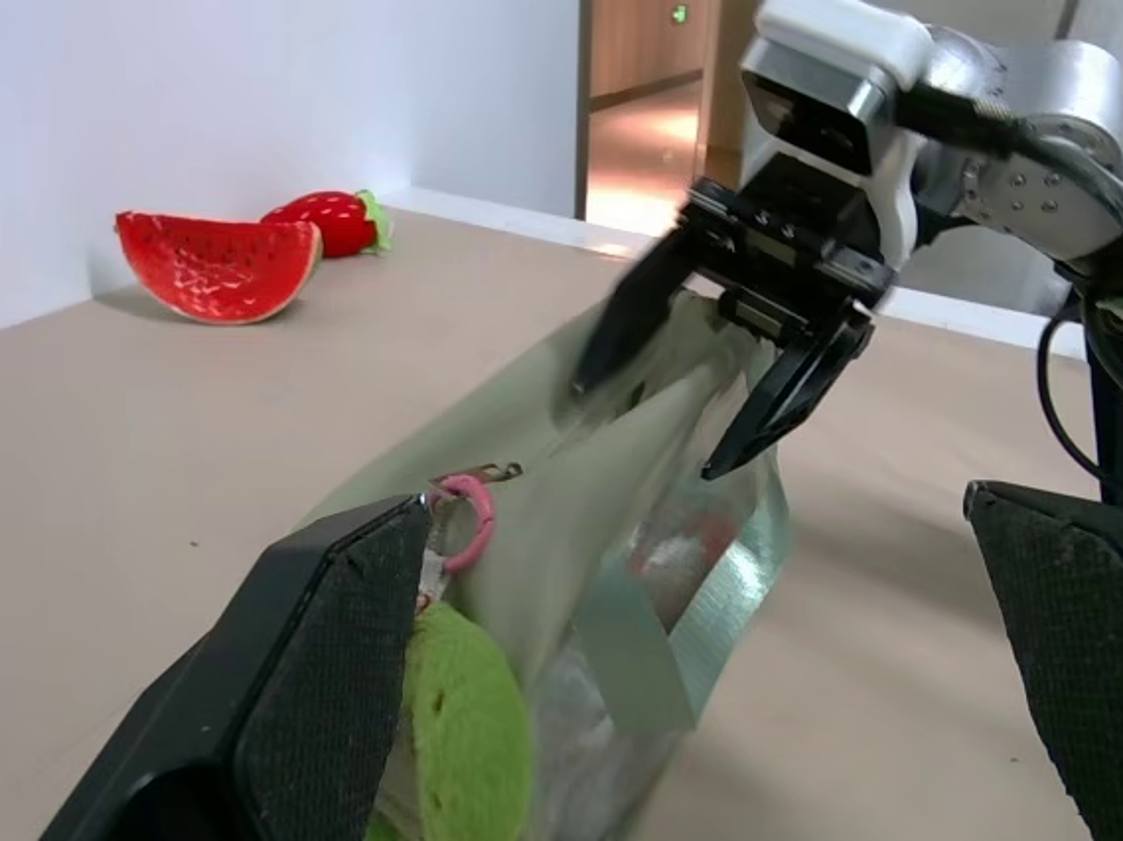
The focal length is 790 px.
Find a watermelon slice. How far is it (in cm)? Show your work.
Pixel: (225, 275)
Edge pixels: (130, 265), (309, 275)
Size in the image = √((309 − 130)² + (275 − 265)²) = 179 px
Physical size ≈ 13.2 cm
Distance from the camera = focal length × physical size / size in the image = 790 × 13.2 / 179 = 58.3 cm
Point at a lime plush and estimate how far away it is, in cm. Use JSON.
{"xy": [480, 689], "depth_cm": 13.1}
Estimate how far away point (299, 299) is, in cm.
64.2
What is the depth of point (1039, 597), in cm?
8.6
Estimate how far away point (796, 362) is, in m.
0.246
